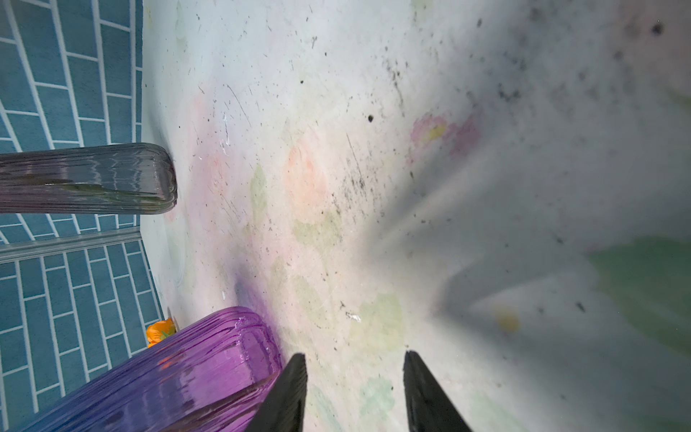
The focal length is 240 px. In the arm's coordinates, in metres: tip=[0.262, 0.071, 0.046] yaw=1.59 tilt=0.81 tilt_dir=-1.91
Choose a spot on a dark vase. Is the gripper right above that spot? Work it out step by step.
Dark vase: at (109, 179)
Spot straight below the gripper: (403, 320)
Offset right in the image: about -0.431 m
Offset up in the image: about 0.052 m
Image right, in the arm's axes = (cos(yaw), sin(yaw)) = (cos(1.59), sin(1.59)) = (-0.019, 1.000)
Image up, in the arm's axes = (-sin(yaw), cos(yaw)) = (-1.000, -0.019)
Move = offset right * image right + offset up * image up = -0.431 * (-0.019, 1.000) + 0.052 * (-1.000, -0.019) = (-0.044, -0.432) m
Goal = tip + move = (0.262, 0.071) + (-0.044, -0.432) = (0.218, -0.361) m
Length of the move = sqrt((-0.044)^2 + (-0.432)^2) = 0.434 m
Lined up (within 0.02 m)? 0.434 >= 0.02, so no
